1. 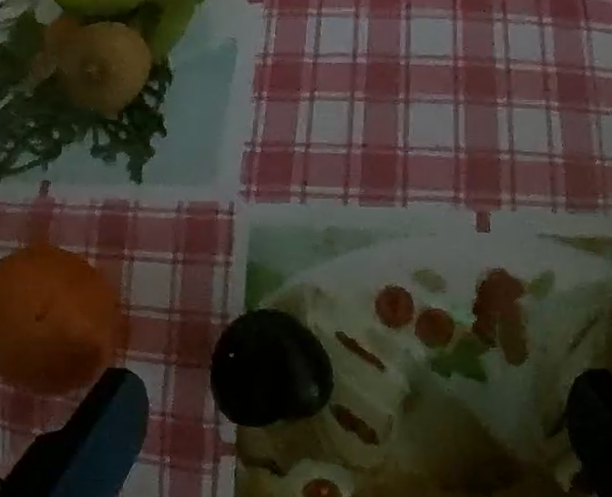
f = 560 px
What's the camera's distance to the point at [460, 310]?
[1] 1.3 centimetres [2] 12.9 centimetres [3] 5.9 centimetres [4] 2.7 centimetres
[2] 12.9 centimetres
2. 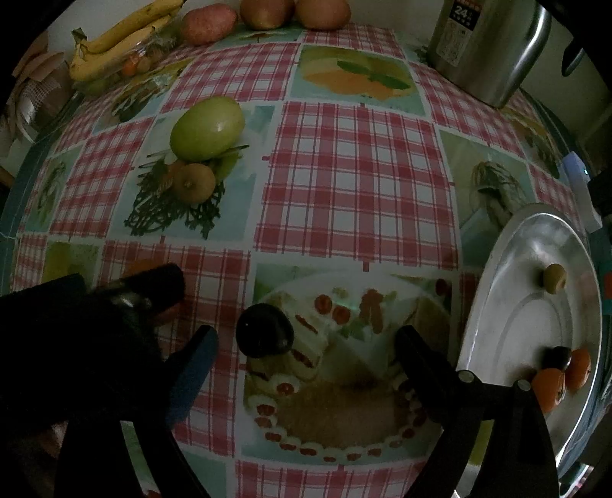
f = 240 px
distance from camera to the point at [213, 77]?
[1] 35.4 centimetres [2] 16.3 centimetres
[2] 16.3 centimetres
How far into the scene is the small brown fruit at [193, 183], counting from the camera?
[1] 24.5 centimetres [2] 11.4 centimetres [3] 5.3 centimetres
[2] 11.4 centimetres
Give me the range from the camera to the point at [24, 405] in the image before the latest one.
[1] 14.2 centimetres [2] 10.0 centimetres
[1] 14.2 centimetres
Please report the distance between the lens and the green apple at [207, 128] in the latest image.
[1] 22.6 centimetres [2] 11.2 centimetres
[2] 11.2 centimetres
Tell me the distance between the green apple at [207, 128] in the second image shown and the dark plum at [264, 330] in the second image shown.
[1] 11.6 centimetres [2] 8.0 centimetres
[1] 11.6 centimetres
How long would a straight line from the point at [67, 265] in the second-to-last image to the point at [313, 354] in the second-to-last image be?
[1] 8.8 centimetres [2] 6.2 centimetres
[2] 6.2 centimetres
